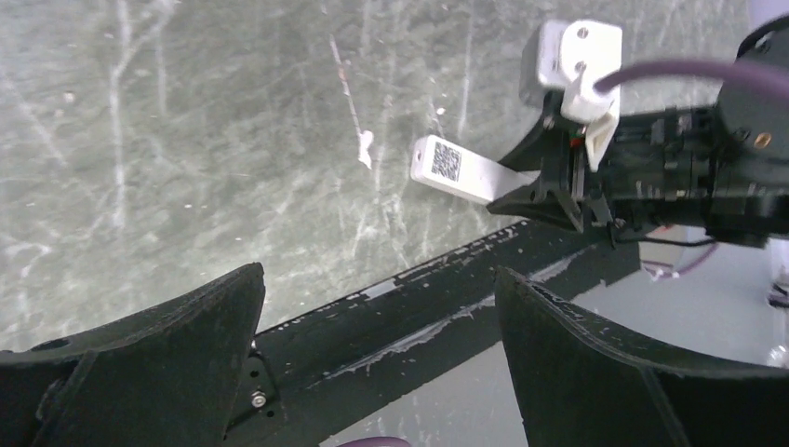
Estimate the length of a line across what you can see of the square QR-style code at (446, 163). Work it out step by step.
Real span ≈ 2.5 cm
Opposite edges: (444, 177), (450, 147)
Apparent span = √((450 - 444)² + (177 - 147)²) = 31 px
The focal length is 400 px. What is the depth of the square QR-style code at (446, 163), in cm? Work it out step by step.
Distance = focal length × real span / apparent span = 400 × 2.5 / 31 = 32.3 cm
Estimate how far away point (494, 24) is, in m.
0.392
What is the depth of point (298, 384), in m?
0.352
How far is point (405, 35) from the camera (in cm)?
35.7
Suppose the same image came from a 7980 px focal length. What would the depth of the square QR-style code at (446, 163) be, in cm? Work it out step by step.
Distance = focal length × real span / apparent span = 7980 × 2.5 / 31 = 643.5 cm
